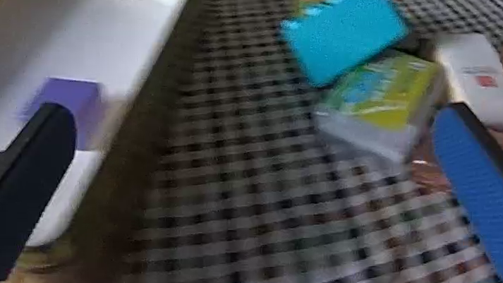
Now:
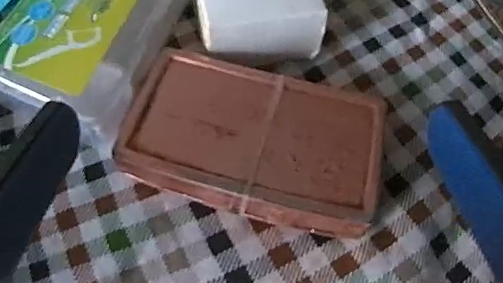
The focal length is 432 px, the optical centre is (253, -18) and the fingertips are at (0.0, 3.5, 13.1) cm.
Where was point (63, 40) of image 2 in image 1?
[382, 104]
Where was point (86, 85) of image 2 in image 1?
[404, 127]
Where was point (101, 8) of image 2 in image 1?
[403, 91]
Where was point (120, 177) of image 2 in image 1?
[408, 184]
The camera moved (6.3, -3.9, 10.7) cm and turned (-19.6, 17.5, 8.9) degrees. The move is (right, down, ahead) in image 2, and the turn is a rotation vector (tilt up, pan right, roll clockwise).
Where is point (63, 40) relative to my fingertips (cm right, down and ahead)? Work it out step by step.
Match in image 1: (382, 104)
Lens distortion: too large to triangulate
Depth by eye ≈ 12.5 cm
Right of the camera ≈ -5.9 cm
Down from the camera ≈ 1.8 cm
Offset = (right, down, depth) - fingertips = (-5.9, 1.8, 12.5) - (0.0, 3.5, 13.1) = (-5.9, -1.7, -0.6) cm
Between the fingers? no
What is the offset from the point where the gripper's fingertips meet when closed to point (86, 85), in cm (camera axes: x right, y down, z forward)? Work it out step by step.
Match in image 1: (404, 127)
Lens distortion: too large to triangulate
Depth by eye ≈ 11.4 cm
Right of the camera ≈ -4.7 cm
Down from the camera ≈ 2.9 cm
Offset = (right, down, depth) - fingertips = (-4.7, 2.9, 11.4) - (0.0, 3.5, 13.1) = (-4.7, -0.6, -1.7) cm
Between the fingers? maybe
